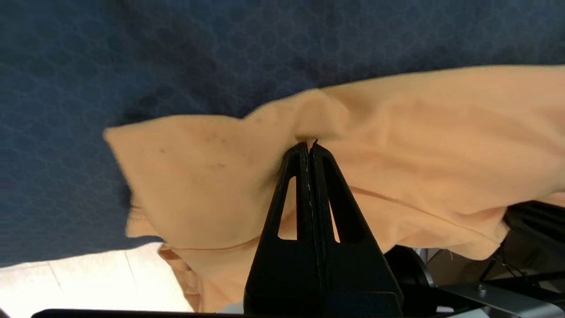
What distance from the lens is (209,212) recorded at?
0.132m

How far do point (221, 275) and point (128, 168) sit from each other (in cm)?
7.7

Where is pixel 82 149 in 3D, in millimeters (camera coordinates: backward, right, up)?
(-118, -83, 5)

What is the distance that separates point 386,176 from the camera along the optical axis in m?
0.151

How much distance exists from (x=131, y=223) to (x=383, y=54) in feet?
0.455

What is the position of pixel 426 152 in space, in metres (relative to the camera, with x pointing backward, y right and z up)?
(-0.146, 0.074, 0.005)

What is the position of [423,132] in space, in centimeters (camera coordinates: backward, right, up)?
(-13.9, 6.8, 1.5)

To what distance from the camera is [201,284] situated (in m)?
0.160

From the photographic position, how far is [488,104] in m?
0.136

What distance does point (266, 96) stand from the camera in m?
0.121

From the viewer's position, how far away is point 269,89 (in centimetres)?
12.1

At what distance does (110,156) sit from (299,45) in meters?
0.093

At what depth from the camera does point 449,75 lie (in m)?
0.127

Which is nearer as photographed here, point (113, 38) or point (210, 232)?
point (113, 38)

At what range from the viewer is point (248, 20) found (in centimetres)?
10.3

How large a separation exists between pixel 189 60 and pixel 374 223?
12.6cm

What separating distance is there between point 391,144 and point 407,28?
5.2 centimetres

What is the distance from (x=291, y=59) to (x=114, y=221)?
119mm

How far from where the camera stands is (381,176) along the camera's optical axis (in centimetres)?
15.0

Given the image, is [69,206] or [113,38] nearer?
[113,38]
